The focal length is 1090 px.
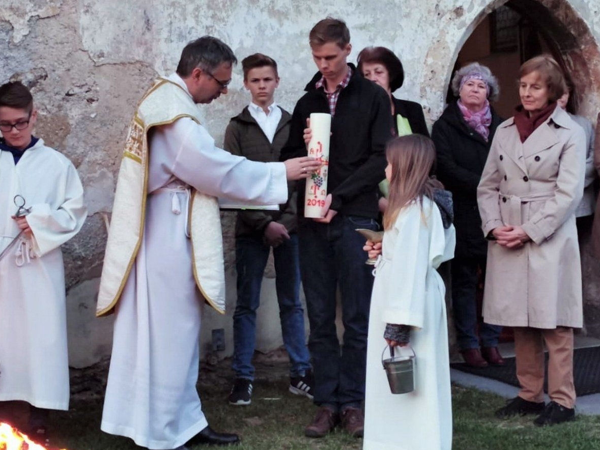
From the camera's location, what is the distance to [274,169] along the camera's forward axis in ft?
16.5

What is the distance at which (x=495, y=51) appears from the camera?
11356mm

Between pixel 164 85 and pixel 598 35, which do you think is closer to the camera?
pixel 164 85

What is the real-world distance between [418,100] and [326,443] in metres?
2.77

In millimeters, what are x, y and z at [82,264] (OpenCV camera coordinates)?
(-1219, 221, 6056)

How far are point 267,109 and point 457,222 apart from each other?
1.47m

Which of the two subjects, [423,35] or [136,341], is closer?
[136,341]

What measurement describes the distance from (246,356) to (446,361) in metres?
1.94

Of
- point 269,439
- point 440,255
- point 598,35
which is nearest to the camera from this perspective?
point 440,255

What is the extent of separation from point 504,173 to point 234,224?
173 cm

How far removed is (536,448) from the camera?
195 inches

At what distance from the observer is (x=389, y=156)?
176 inches

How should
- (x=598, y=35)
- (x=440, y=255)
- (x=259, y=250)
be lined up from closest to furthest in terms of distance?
(x=440, y=255), (x=259, y=250), (x=598, y=35)

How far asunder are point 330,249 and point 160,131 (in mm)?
1033

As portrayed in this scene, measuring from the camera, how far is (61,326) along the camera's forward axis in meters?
5.20

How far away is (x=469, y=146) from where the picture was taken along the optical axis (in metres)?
6.91

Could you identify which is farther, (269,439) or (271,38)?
(271,38)

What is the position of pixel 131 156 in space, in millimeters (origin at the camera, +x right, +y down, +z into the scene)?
(-789, -319, 5048)

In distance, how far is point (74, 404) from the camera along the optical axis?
6.02m

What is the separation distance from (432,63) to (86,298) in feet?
9.07

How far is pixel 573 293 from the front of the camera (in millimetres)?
5431

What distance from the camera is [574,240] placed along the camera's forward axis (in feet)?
18.0

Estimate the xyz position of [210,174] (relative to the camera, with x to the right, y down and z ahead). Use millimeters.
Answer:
(-406, -229, 4945)
